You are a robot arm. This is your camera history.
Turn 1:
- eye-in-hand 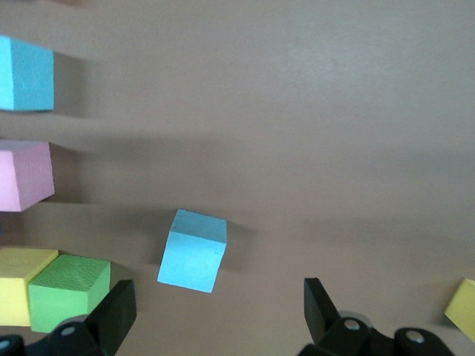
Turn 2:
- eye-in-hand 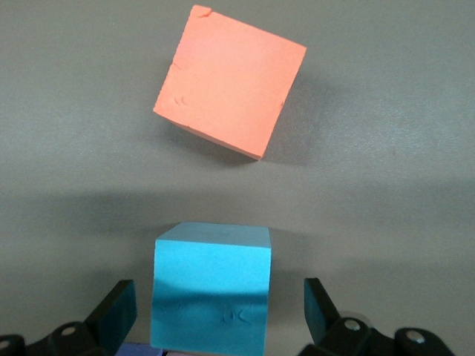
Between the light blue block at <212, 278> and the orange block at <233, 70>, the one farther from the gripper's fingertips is the orange block.
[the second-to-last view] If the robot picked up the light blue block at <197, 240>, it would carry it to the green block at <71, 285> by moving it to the left in the frame.
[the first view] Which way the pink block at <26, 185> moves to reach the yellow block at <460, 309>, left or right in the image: right.
